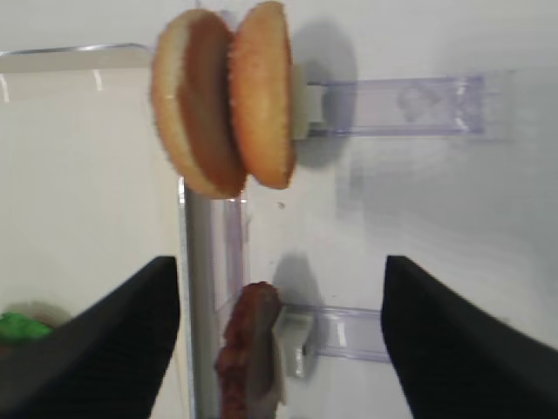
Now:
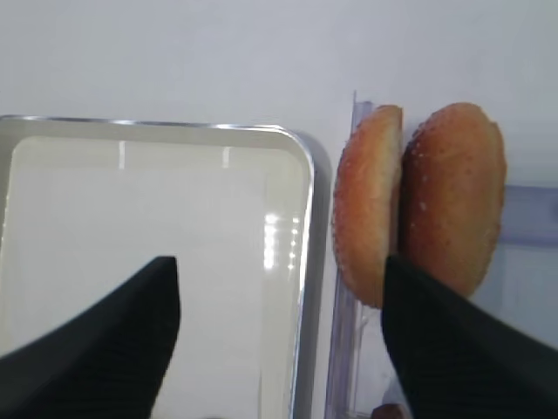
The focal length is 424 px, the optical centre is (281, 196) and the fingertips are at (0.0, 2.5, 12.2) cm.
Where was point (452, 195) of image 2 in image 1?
[246, 89]
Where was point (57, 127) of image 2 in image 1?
out of view
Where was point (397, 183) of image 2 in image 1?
[186, 82]
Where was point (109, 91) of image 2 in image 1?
out of view
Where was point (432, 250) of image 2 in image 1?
[245, 141]
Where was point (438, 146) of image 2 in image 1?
[238, 44]
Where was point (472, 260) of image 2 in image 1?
[272, 146]
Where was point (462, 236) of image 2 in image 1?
[260, 125]
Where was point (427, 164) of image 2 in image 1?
[233, 63]
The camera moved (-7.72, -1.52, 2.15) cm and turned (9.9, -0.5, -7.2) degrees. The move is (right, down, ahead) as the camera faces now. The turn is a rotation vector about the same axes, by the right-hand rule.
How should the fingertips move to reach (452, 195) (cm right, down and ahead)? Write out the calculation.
Match in image 1: (246, 89)
Lens distortion: small
Corrected for the turn = (246, 89) rotated by (-9.9, 0.5, 7.2) degrees = (259, 161)
Disparity in x = 259 - 452 = -193 px
Pixels from centre = 259 - 281 = -22 px
Depth = (focal length · move right - pixels from centre · move ahead) / disparity = (424 · (-7.72) - (-22) · 2.15) / (-193) = (-3273.28 - (-47.3)) / (-193) = -3225.98 / (-193) = 16.7 cm
Right of the camera = (x - centre x) · depth / focal length = (452 - 281) · 16.7 / 424 = 6.7 cm
Down from the camera = (y - centre y) · depth / focal length = (195 - 196) · 16.7 / 424 = 0.0 cm
From the fingertips = (right, down, depth) - fingertips = (6.7, 0.0, 16.7) - (0.0, 2.5, 12.2) = (6.7, -2.5, 4.5) cm
If I closed now, would that point be between the fingertips? no
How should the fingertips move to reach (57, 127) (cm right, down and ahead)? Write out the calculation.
Match in image 1: out of view, so can't triangulate
Estimated depth ≈ 31.1 cm
Right of the camera = (x - centre x) · depth / focal length = (57 - 281) · 31.1 / 424 = -16.4 cm
Down from the camera = (y - centre y) · depth / focal length = (127 - 196) · 31.1 / 424 = -5.1 cm
From the fingertips = (right, down, depth) - fingertips = (-16.4, -5.1, 31.1) - (0.0, 2.5, 12.2) = (-16.4, -7.6, 18.9) cm
If I closed now, would that point be between the fingertips? no
